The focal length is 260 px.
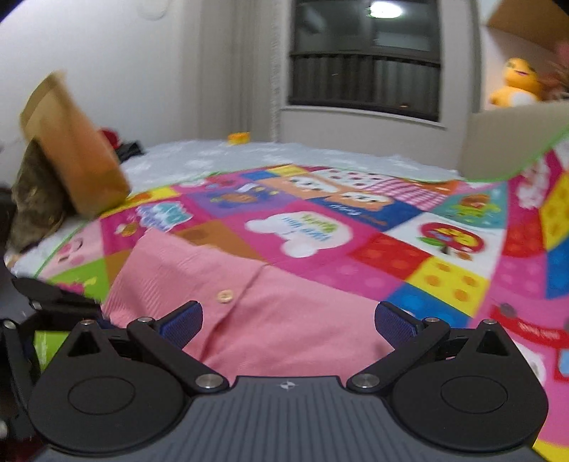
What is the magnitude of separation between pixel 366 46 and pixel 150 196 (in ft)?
7.170

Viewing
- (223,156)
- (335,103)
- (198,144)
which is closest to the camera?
(223,156)

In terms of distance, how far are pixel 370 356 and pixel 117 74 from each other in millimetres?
2024

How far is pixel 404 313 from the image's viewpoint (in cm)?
10.7

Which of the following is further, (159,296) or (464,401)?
(159,296)

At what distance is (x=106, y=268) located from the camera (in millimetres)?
302

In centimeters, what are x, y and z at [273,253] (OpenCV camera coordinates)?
(-2.0, 1.6, 35.9)

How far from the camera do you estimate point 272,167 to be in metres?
0.830

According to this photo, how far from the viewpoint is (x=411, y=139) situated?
1.860m

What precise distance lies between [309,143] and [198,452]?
2401 millimetres

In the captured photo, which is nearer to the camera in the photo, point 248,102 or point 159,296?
point 159,296

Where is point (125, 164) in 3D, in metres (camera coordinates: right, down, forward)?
(-0.778, -0.372, 1.055)

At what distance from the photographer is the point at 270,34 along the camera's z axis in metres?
1.851

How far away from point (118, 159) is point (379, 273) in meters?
1.312

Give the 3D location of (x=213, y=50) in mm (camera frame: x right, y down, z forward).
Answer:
(-655, -1693, 1831)

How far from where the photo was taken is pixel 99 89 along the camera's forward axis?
118.1 cm

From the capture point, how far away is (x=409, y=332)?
94 millimetres

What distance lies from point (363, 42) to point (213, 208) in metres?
2.201

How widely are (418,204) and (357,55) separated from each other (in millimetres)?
1982

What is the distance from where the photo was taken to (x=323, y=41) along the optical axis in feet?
6.119

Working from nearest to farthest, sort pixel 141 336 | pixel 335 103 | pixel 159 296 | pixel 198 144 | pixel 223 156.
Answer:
pixel 141 336 → pixel 159 296 → pixel 223 156 → pixel 198 144 → pixel 335 103

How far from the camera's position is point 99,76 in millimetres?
1141

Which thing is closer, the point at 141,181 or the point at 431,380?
the point at 431,380
